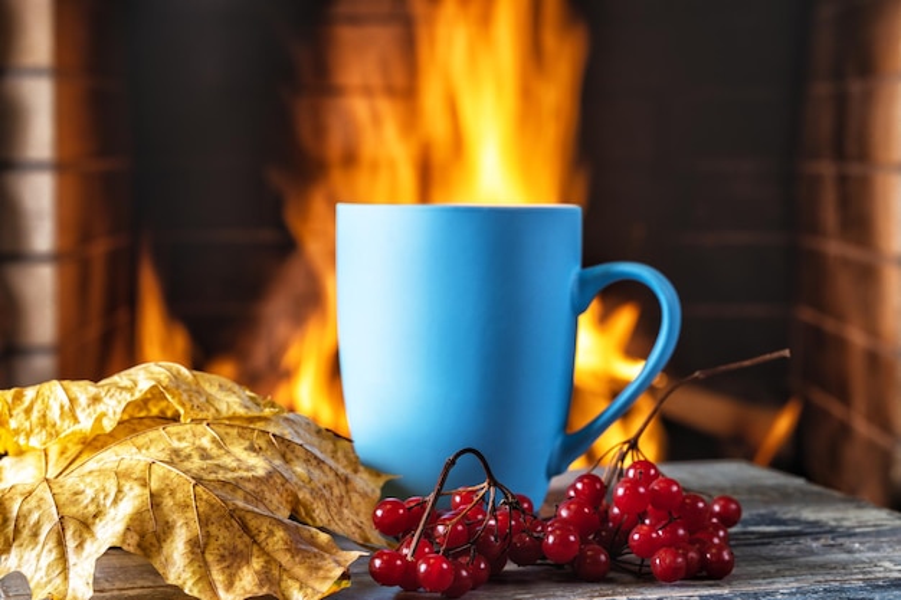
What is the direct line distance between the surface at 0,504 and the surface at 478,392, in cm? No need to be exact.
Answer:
Approximately 16 centimetres
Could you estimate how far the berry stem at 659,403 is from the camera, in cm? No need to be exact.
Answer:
Approximately 61 centimetres
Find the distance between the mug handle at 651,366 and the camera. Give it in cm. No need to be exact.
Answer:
Approximately 64 centimetres
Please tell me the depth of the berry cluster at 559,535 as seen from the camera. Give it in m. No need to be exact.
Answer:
Approximately 0.57 metres
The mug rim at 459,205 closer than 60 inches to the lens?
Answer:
Yes
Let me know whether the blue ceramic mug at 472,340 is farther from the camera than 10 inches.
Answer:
Yes
